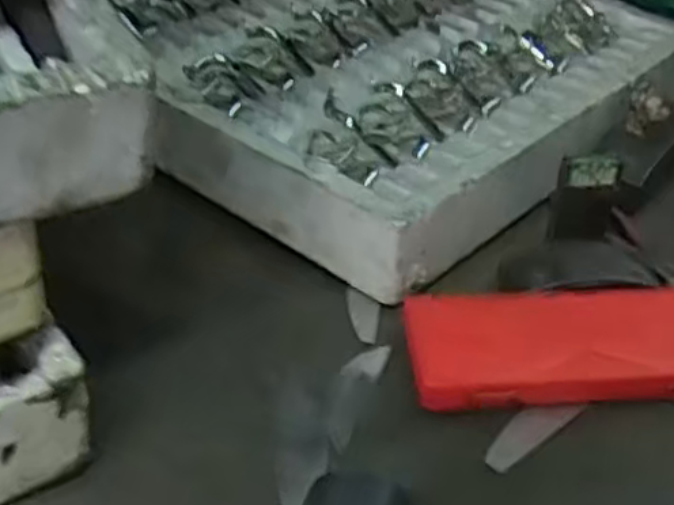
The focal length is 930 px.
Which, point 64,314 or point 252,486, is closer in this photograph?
point 252,486

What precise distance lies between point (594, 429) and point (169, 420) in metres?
0.304

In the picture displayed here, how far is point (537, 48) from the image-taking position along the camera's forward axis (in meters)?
0.992

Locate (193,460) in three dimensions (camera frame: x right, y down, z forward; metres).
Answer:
(-0.097, 0.142, 0.645)

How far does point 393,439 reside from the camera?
2.128 feet

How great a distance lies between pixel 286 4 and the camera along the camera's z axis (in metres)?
1.015

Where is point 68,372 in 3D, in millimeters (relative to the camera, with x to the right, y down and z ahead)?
(-161, 72, 571)

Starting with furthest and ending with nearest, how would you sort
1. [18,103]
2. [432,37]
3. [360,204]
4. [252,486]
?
[432,37] > [360,204] > [252,486] > [18,103]

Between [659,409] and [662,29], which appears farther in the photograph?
[662,29]

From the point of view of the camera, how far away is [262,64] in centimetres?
97.8

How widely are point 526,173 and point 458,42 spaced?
0.231 meters

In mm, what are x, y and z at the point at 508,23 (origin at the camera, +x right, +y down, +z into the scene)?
(191, -255, 1015)

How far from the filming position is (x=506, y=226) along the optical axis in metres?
0.816

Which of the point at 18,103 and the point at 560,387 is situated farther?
the point at 560,387

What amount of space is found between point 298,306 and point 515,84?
0.341 m

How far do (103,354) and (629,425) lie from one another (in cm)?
39.4

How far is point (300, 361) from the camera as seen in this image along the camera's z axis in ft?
2.395

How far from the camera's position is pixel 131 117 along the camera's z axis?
486 mm

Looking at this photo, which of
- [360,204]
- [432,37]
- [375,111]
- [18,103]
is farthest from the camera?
[432,37]

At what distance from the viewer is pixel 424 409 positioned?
66.5 cm

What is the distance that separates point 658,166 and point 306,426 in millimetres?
468

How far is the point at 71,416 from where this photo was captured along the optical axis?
58.5 cm

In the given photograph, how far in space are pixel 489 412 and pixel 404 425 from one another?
65 mm
